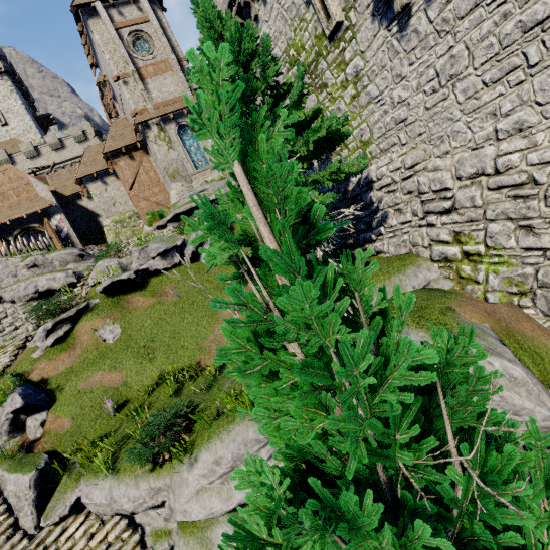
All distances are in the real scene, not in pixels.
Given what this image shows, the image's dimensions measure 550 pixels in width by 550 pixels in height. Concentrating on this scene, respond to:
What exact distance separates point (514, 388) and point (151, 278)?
674 inches

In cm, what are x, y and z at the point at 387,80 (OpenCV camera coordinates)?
(314, -539, 930)

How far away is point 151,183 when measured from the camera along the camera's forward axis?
2851 centimetres

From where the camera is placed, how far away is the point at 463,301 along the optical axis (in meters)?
6.96

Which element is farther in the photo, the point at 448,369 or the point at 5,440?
the point at 5,440

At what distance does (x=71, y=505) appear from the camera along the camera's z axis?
9462 millimetres

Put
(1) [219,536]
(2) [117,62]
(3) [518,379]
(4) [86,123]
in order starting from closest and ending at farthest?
(3) [518,379], (1) [219,536], (2) [117,62], (4) [86,123]

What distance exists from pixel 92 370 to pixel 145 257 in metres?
6.53

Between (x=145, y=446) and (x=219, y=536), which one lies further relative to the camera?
(x=145, y=446)

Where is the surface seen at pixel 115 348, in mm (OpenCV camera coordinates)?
(-7445, 3452, 14770)

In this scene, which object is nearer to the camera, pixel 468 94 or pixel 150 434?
pixel 468 94

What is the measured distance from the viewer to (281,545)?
1197 mm

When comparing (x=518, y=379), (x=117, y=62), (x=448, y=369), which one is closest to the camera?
(x=448, y=369)

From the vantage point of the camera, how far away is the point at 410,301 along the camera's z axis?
1446mm

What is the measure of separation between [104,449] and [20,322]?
1514cm

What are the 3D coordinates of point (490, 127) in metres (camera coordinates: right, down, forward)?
(4.91, -3.35, 7.56)

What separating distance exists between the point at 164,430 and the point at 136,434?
1.88 m

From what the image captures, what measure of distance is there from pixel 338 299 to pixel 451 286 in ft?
29.0

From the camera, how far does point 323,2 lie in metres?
9.90

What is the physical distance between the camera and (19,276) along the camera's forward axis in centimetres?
2088

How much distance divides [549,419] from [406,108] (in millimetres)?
8060

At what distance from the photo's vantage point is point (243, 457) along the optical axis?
6.96 meters

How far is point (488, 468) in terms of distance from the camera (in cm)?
132
